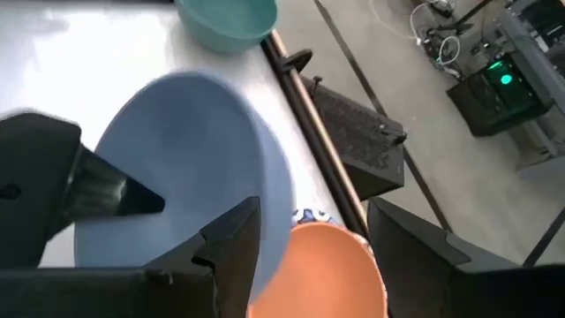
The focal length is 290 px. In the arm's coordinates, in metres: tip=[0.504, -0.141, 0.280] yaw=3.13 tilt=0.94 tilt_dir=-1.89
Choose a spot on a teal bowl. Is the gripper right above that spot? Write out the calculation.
Teal bowl: pixel (248, 25)
Going straight down, the gripper lands at: (207, 280)
Error right in the image ≈ 0.007 m
Error up in the image ≈ 0.382 m
Image right, in the arm's axes = (cos(yaw), sin(yaw)) = (cos(3.13), sin(3.13)) = (-1.000, 0.012)
Image up, in the arm's axes = (-sin(yaw), cos(yaw)) = (-0.012, -1.000)
Move = error right × image right + error up × image up = 0.007 × (-1.000, 0.012) + 0.382 × (-0.012, -1.000) = (-0.012, -0.382) m
New position = tip + move = (0.504, -0.141) + (-0.012, -0.382) = (0.492, -0.523) m
Length of the move = √((-0.012)² + (-0.382)²) = 0.382 m
Lined up (within 0.02 m)? 0.382 ≥ 0.02, so no
